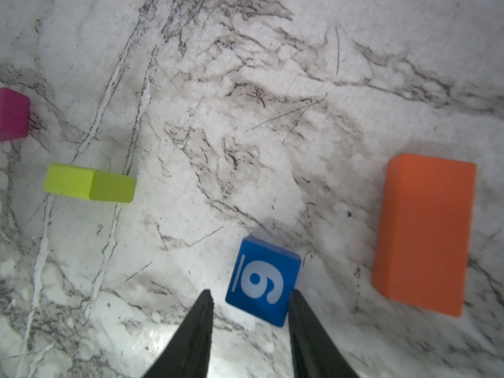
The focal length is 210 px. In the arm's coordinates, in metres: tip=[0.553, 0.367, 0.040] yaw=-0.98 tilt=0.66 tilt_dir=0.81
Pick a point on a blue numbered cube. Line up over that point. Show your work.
Blue numbered cube: pixel (267, 266)
Spot straight below the gripper: (250, 299)
Offset right in the image: about 0.009 m
Offset up in the image: about 0.013 m
Image right, in the arm's axes = (cos(yaw), sin(yaw)) = (cos(-0.98), sin(-0.98)) = (0.557, -0.830)
Image up, in the arm's axes = (-sin(yaw), cos(yaw)) = (0.830, 0.557)
Move = offset right * image right + offset up * image up = 0.009 * (0.557, -0.830) + 0.013 * (0.830, 0.557) = (0.016, 0.000) m
New position = tip + move = (0.553, 0.367) + (0.016, 0.000) = (0.569, 0.367) m
Distance to move = sqrt(0.016^2 + 0.000^2) = 0.016 m
Lined up before moving (within 0.02 m)? 0.016 < 0.02, so yes
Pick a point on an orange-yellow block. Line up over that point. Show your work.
Orange-yellow block: pixel (420, 265)
Spot straight below the gripper: (250, 299)
Offset right in the image: about 0.073 m
Offset up in the image: about 0.015 m
Image right, in the arm's axes = (cos(yaw), sin(yaw)) = (cos(-0.98), sin(-0.98)) = (0.557, -0.830)
Image up, in the arm's axes = (-sin(yaw), cos(yaw)) = (0.830, 0.557)
Move = offset right * image right + offset up * image up = 0.073 * (0.557, -0.830) + 0.015 * (0.830, 0.557) = (0.053, -0.052) m
New position = tip + move = (0.553, 0.367) + (0.053, -0.052) = (0.606, 0.315) m
Distance to move = sqrt(0.053^2 + (-0.052)^2) = 0.074 m
Lined up before moving (within 0.02 m)? 0.074 >= 0.02, so no
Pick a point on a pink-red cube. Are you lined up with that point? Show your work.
Pink-red cube: pixel (0, 112)
Spot straight below the gripper: (250, 299)
Offset right in the image: about -0.173 m
Offset up in the image: about 0.104 m
Image right, in the arm's axes = (cos(yaw), sin(yaw)) = (cos(-0.98), sin(-0.98)) = (0.557, -0.830)
Image up, in the arm's axes = (-sin(yaw), cos(yaw)) = (0.830, 0.557)
Move = offset right * image right + offset up * image up = -0.173 * (0.557, -0.830) + 0.104 * (0.830, 0.557) = (-0.010, 0.202) m
New position = tip + move = (0.553, 0.367) + (-0.010, 0.202) = (0.543, 0.569) m
Distance to move = sqrt((-0.010)^2 + 0.202^2) = 0.202 m
Lined up (within 0.02 m)? 0.202 >= 0.02, so no
